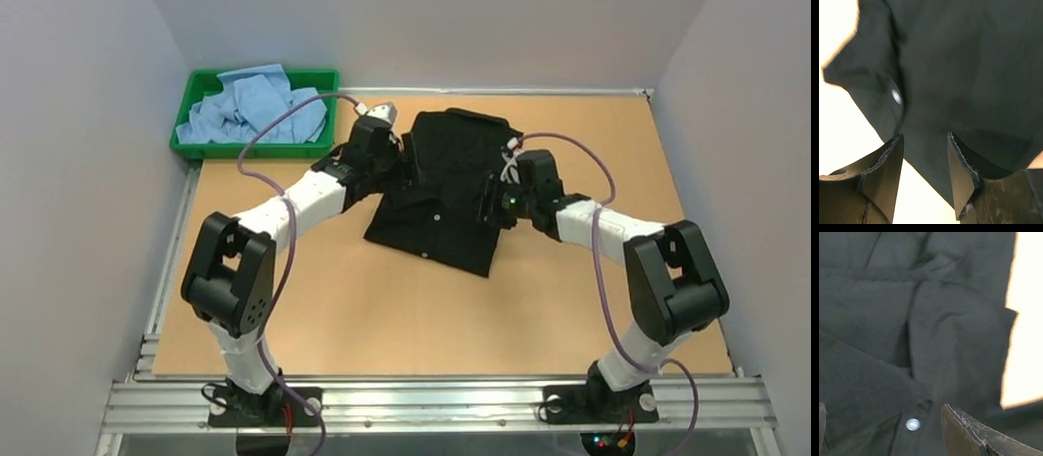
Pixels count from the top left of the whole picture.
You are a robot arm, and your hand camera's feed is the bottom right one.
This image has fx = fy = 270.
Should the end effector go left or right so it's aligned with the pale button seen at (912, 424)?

Right.

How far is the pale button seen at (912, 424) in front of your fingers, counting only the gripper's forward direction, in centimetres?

5.2 centimetres.

